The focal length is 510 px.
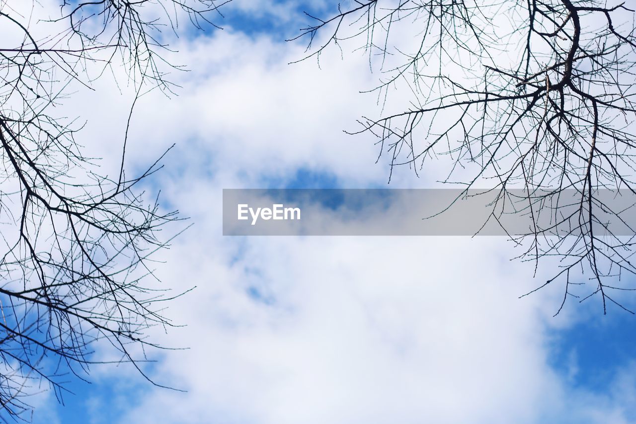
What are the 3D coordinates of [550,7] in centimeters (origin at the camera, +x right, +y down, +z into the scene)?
(156, -137, 342)

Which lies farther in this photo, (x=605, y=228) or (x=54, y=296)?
(x=605, y=228)

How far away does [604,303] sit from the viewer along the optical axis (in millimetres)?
3359

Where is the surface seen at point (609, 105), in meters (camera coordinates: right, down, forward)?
(1.90, -0.69, 3.31)

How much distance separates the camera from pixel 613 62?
3250mm

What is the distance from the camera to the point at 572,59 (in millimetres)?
3320

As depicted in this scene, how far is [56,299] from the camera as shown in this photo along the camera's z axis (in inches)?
111

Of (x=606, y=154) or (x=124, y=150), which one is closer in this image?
(x=124, y=150)

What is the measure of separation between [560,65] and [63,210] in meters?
3.30

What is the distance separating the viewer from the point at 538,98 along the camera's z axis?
129 inches

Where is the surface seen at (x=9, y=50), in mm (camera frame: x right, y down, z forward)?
(-1800, -940, 2971)

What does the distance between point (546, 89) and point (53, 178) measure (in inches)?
126

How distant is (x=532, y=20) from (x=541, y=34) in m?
0.12

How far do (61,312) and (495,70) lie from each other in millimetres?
2946

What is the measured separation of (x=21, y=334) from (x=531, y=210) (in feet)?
10.5

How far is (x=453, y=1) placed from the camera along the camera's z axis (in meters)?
3.46

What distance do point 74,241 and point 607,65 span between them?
11.7ft

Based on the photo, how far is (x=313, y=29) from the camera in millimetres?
3506

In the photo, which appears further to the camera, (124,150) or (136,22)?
(136,22)

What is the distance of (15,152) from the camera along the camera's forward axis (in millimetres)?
3205

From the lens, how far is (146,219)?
126 inches
